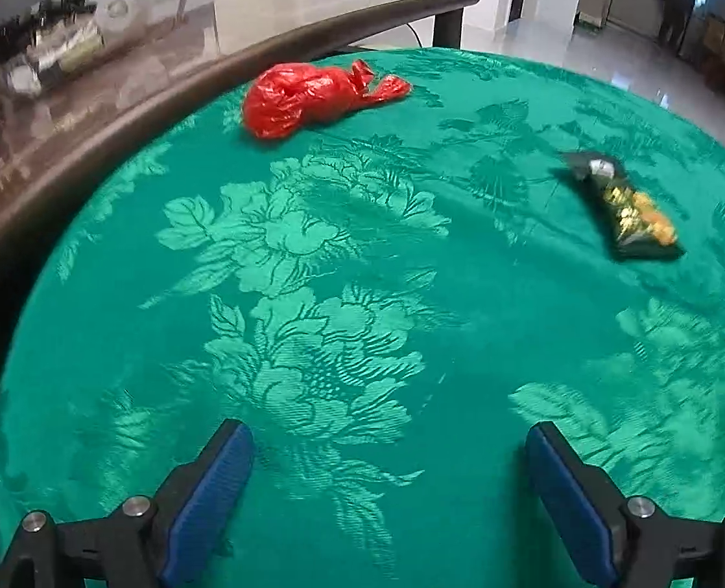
(1) Tell me which of the surface at 479,407 and the snack packet near 626,208 sits nearer to the lens.
Solution: the surface at 479,407
(2) Length of the straight line joining the surface at 288,213 and the snack packet near 626,208? Give it in centimetres. Roughly is fine.
Solution: 16 cm
(3) For this image, determine the depth of the surface at 573,519. Give it in centimetres. Roughly is fine.
Solution: 7 cm
(4) Does the red plastic bag near 316,99 or the surface at 475,236 sit farther from the camera?
Solution: the red plastic bag near 316,99
(5) need distance the surface at 573,519 to the red plastic bag near 316,99
Give it in centimetres. Roughly is fine.
Solution: 24 cm
(6) What is the range offset of the surface at 676,90 behind the surface at 546,107? Give it in centimetres. Roughly is fine.
Solution: 168 cm
(7) What's the camera depth reading for the surface at 465,451? Give it in centimetres. Roughly is fine.
Solution: 11 cm
